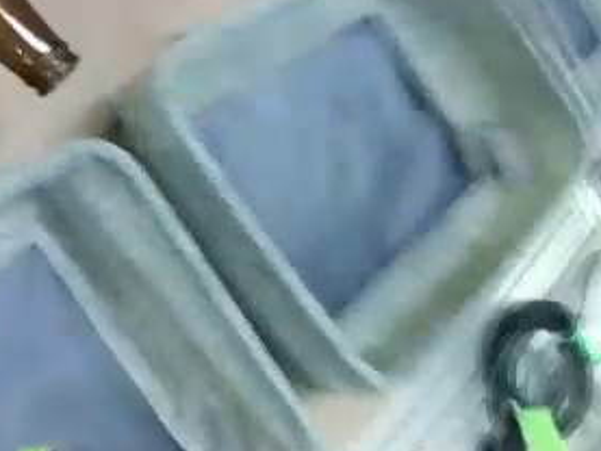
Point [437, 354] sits 43.5 cm from the camera.
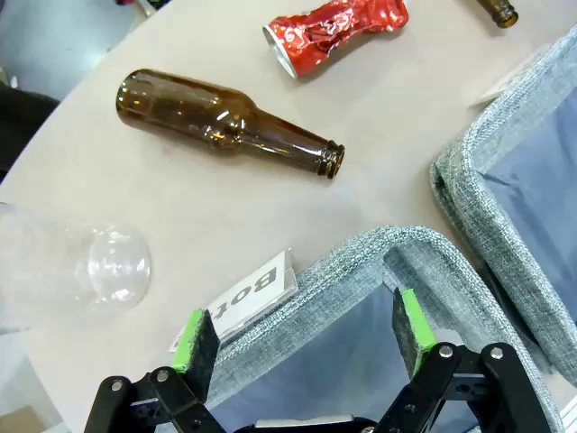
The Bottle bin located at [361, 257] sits 17.3 cm from the camera.
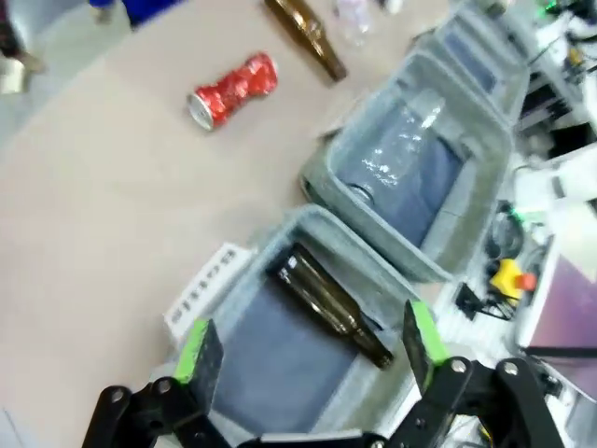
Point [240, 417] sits 35.2 cm from the camera.
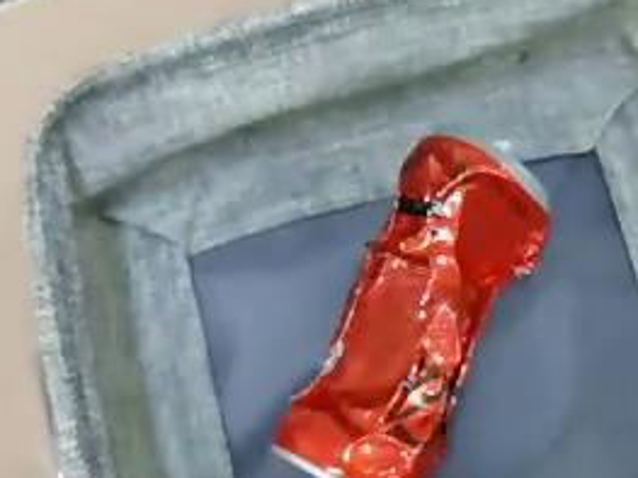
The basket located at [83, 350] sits 26.4 cm from the camera.
